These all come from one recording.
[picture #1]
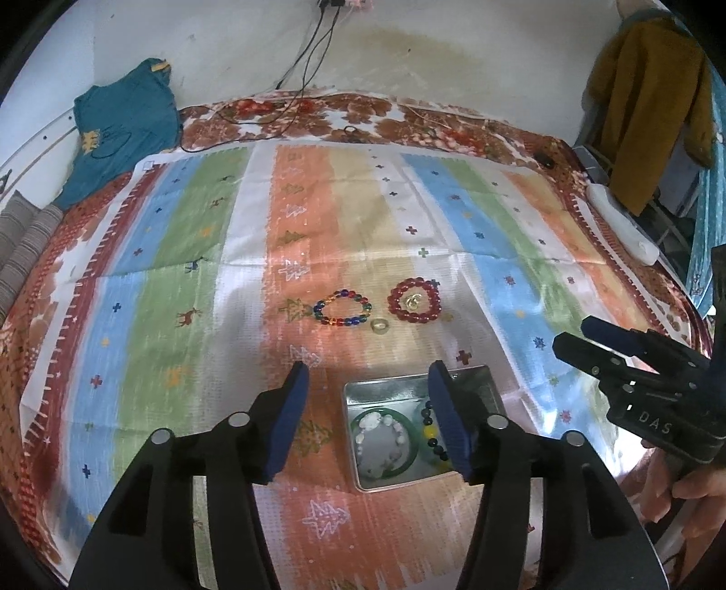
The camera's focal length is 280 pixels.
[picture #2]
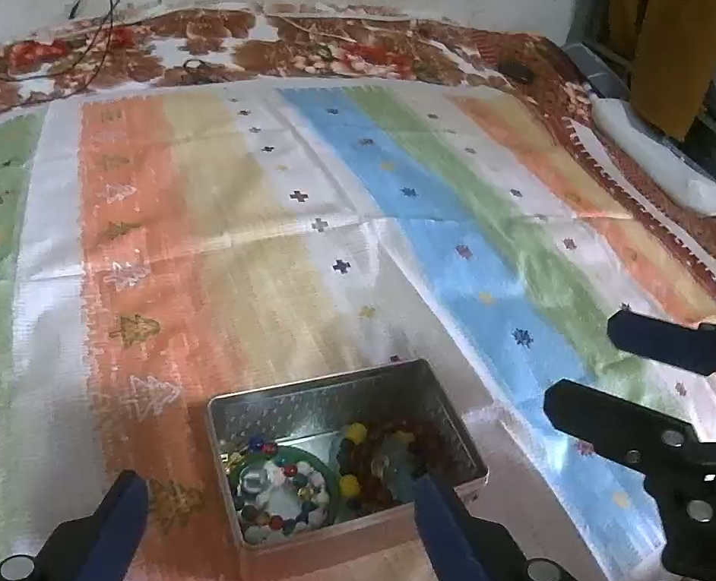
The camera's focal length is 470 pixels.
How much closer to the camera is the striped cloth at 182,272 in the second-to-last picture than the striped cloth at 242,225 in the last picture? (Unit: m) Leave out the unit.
0.123
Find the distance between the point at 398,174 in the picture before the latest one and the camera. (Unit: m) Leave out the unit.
0.574
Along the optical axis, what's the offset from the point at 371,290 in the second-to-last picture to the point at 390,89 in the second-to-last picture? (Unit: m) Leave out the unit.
0.422
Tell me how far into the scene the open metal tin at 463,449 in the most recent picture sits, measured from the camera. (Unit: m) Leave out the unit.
0.253
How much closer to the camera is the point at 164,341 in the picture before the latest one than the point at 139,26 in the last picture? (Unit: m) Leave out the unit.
0.530
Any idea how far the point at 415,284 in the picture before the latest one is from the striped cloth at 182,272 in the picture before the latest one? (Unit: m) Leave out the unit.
0.329
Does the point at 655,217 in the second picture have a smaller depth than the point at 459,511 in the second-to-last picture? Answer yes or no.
No
